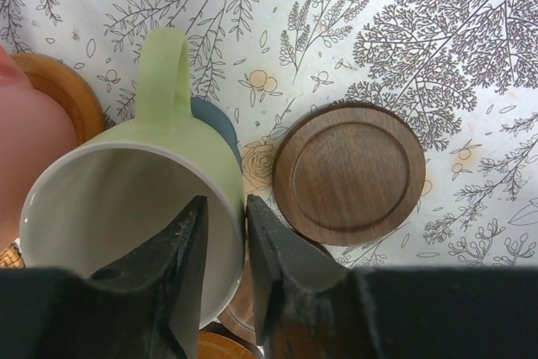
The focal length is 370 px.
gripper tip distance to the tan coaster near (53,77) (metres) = 0.136
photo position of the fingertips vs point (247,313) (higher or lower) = higher
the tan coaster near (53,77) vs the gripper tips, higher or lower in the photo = higher
